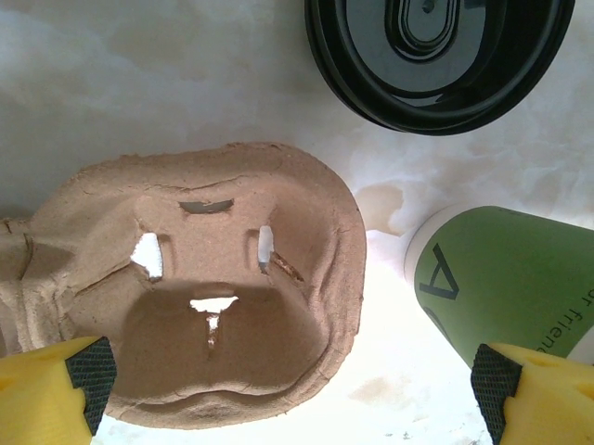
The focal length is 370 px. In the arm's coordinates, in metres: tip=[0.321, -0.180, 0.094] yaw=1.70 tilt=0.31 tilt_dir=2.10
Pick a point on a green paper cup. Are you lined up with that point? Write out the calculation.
Green paper cup: at (497, 273)
Where the gripper would land: (246, 249)
Offset right in the image ≈ 0.083 m
Offset up in the image ≈ 0.003 m
Image right, in the arm's axes = (cos(yaw), sin(yaw)) = (cos(1.70), sin(1.70)) = (-0.129, 0.992)
Image up, in the arm's axes = (-sin(yaw), cos(yaw)) = (-0.992, -0.129)
Move = offset right × image right + offset up × image up = 0.083 × (-0.129, 0.992) + 0.003 × (-0.992, -0.129) = (-0.014, 0.082) m
New position = tip + move = (0.321, -0.180) + (-0.014, 0.082) = (0.307, -0.098) m
Distance to move = √((-0.014)² + 0.082²) = 0.083 m
Lined up (within 0.02 m)? 0.083 ≥ 0.02, so no
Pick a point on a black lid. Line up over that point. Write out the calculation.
Black lid: at (423, 67)
Where the gripper would land: (246, 249)
Offset right in the image ≈ 0.068 m
Offset up in the image ≈ 0.075 m
Image right, in the arm's axes = (cos(yaw), sin(yaw)) = (cos(1.70), sin(1.70)) = (-0.129, 0.992)
Image up, in the arm's axes = (-sin(yaw), cos(yaw)) = (-0.992, -0.129)
Move = offset right × image right + offset up × image up = 0.068 × (-0.129, 0.992) + 0.075 × (-0.992, -0.129) = (-0.083, 0.058) m
New position = tip + move = (0.321, -0.180) + (-0.083, 0.058) = (0.238, -0.122) m
Distance to move = √((-0.083)² + 0.058²) = 0.101 m
Already lined up (within 0.02 m)? 0.101 ≥ 0.02, so no
